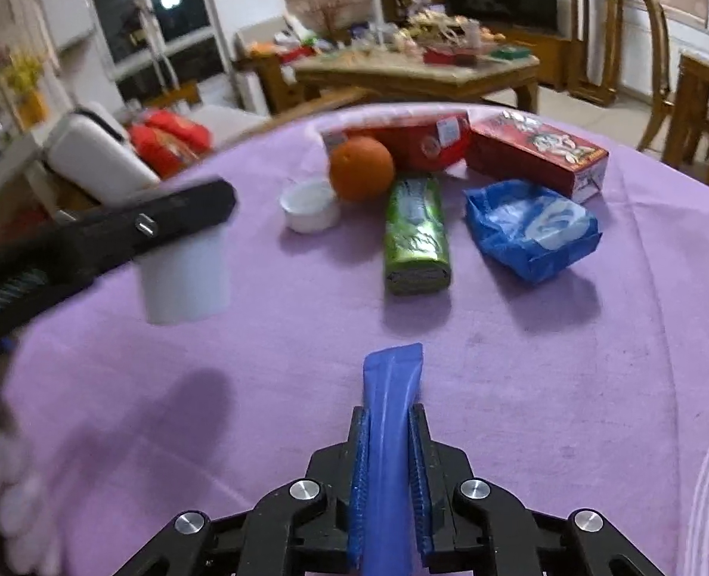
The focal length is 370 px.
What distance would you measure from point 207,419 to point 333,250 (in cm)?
11.3

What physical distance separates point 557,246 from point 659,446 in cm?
9.8

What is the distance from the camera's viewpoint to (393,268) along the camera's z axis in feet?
0.556

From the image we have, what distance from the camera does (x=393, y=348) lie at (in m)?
0.145

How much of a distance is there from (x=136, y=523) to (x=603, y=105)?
3310 mm

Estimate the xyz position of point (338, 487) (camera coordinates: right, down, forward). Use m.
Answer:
(-0.004, 0.047, 0.079)

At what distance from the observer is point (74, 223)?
0.296ft

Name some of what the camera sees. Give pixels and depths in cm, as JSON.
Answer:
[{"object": "long blue packet", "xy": [392, 375], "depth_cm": 13.3}]

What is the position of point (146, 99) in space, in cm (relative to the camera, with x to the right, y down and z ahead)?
(-192.5, -179.5, 270.7)

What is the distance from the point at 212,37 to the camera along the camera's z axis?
9.069 ft

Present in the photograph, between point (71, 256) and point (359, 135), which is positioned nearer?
point (71, 256)

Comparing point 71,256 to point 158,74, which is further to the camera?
point 158,74

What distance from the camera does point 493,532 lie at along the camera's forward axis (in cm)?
5.6

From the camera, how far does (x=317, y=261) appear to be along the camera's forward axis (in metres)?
0.206

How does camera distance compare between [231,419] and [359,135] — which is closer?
[231,419]

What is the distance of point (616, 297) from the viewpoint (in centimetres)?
14.3

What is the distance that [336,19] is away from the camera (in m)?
3.226

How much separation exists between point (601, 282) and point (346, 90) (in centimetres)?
105.2
